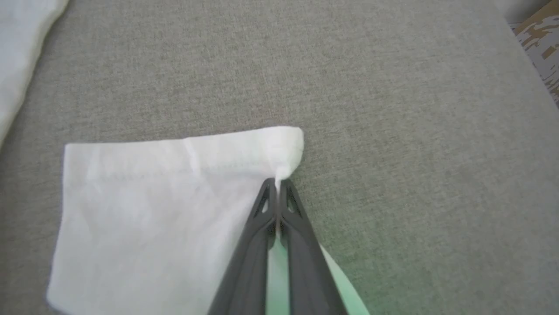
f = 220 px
> Is the gap between the camera and the sleeve @ (166, 209) smaller than 0.2 metres? True or false?
True
> From this vantage point, how far off is pixel (440, 264)?
0.097 metres
> From this vantage point, how far off is pixel (113, 269)?
0.087 metres
> what is distance of pixel (386, 251) to the camera
0.096 metres
> Estimate the depth separation of pixel (515, 78) relative to pixel (347, 193).
0.036 metres
> the camera and pixel (506, 124) less than 0.06 metres apart? True or false?
False
> Camera distance of pixel (263, 37)?
0.125 metres
